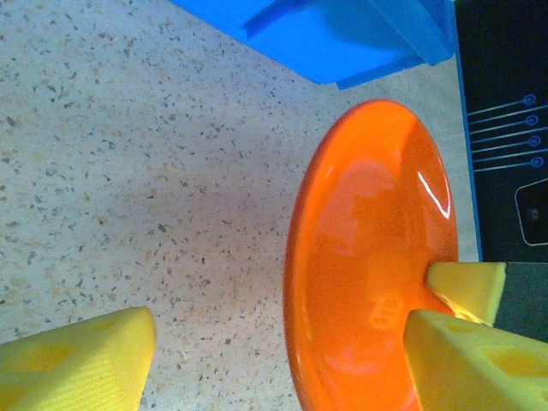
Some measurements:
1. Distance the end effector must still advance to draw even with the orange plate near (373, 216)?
~78 mm.
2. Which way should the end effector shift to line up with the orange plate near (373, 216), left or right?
Right.
